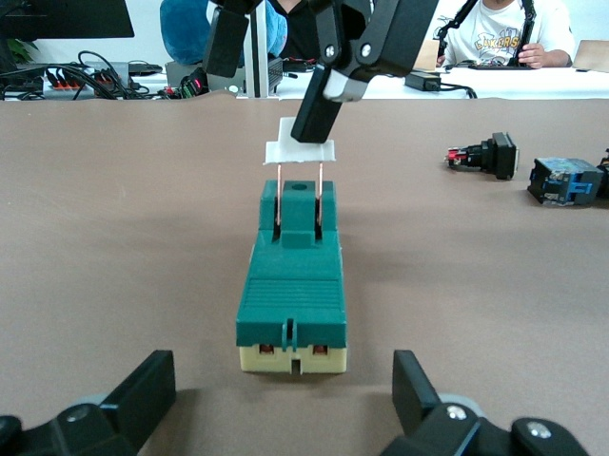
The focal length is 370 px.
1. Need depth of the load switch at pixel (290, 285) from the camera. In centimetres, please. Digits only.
15.6
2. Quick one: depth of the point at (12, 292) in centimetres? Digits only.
19.6
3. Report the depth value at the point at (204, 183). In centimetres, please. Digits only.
33.0
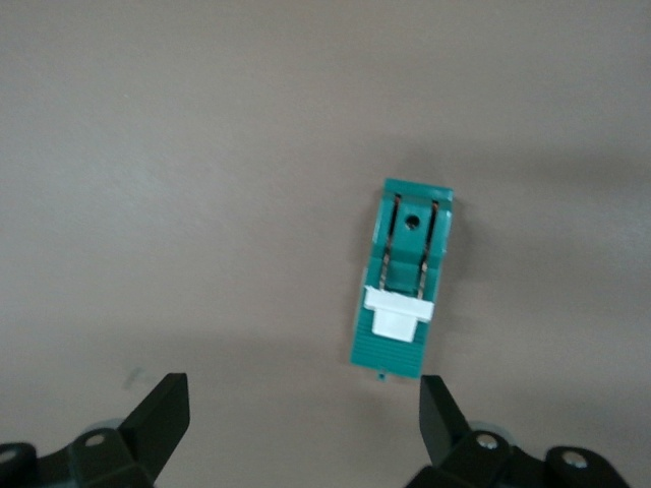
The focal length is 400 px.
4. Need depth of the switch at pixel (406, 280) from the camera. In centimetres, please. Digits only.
22.9
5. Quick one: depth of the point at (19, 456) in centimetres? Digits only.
10.0
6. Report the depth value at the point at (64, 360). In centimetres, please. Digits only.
30.1
